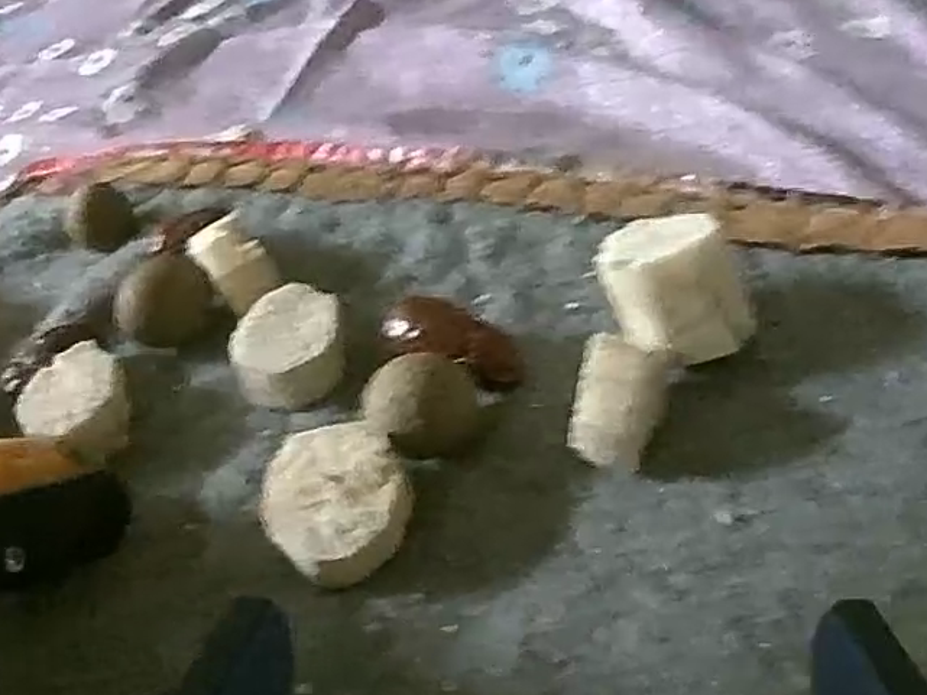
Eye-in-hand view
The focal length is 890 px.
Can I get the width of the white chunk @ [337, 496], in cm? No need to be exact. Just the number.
3
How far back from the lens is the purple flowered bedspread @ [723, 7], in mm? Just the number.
320
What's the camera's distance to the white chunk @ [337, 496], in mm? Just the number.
165
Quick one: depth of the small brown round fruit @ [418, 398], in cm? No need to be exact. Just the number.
18
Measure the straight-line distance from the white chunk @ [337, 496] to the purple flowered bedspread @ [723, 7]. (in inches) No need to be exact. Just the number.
10
